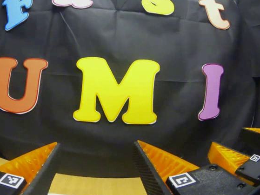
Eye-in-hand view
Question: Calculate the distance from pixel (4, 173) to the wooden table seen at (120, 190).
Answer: ~60.2 centimeters

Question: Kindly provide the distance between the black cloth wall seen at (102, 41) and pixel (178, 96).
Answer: They're about 42.1 centimeters apart.

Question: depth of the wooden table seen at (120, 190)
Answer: Close to 51.3 centimeters.

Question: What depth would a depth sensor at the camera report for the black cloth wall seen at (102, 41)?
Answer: Around 56.2 centimeters.

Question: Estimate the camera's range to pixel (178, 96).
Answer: Pixel (178, 96) sits about 62.0 centimeters away.

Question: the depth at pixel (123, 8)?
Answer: Around 58.0 centimeters.

